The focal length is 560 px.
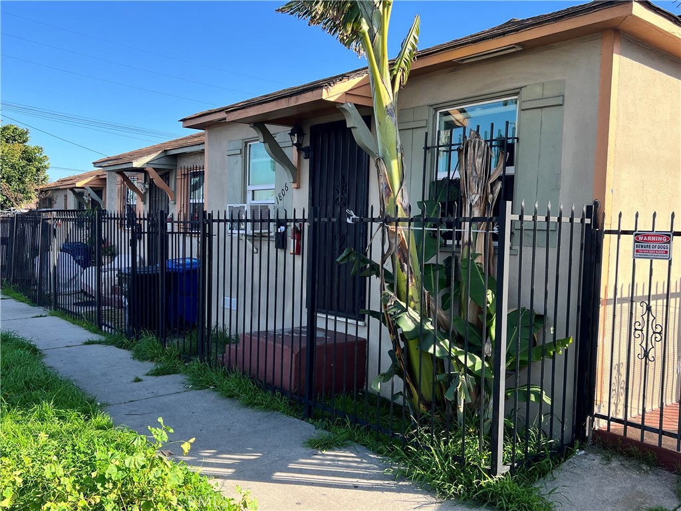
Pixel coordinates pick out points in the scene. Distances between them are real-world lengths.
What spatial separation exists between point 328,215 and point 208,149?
5.04 m

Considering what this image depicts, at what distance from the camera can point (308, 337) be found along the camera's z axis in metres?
5.60

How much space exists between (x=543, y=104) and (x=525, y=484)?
10.2ft

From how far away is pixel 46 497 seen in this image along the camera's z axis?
3088mm

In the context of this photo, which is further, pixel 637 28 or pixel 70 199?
pixel 70 199

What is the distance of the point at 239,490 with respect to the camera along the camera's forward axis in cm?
344

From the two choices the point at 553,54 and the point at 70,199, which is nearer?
the point at 553,54

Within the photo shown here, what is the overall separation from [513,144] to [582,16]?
47.6 inches

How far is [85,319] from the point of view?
10109mm

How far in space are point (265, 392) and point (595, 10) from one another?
182 inches

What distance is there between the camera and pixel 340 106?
18.3ft

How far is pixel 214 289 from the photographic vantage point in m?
9.79

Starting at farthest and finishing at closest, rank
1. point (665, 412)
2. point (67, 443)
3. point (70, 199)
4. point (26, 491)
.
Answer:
point (70, 199), point (665, 412), point (67, 443), point (26, 491)

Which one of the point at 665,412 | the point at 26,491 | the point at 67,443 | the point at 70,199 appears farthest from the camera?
the point at 70,199

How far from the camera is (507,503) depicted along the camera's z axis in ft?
12.2

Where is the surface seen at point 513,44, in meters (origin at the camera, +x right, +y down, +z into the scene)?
(1.49, -1.82, 4.88)

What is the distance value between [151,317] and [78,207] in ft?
41.6

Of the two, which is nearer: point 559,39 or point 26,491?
point 26,491

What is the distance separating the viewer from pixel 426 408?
489 centimetres

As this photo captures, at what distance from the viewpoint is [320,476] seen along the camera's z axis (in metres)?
4.26

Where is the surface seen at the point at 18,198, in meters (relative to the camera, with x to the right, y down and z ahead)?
(-13.71, -2.42, 24.02)

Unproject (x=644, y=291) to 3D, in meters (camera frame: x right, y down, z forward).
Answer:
(2.80, 0.33, 5.18)

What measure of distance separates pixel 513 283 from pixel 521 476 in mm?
1739
